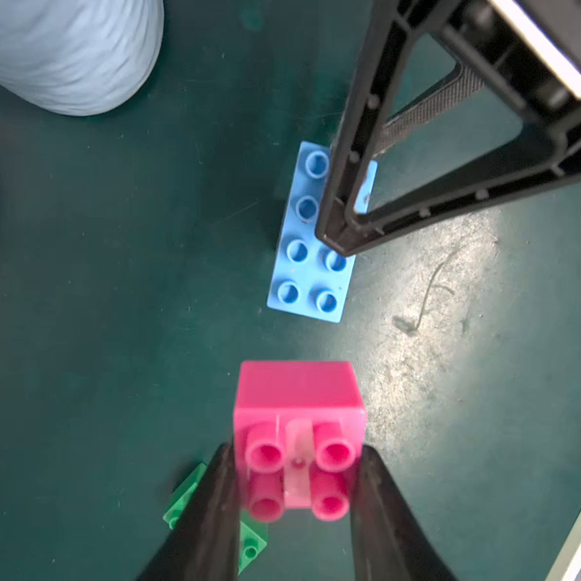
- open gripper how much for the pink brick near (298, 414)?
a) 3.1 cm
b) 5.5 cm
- a)
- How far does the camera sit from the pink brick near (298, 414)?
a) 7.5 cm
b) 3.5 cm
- a)
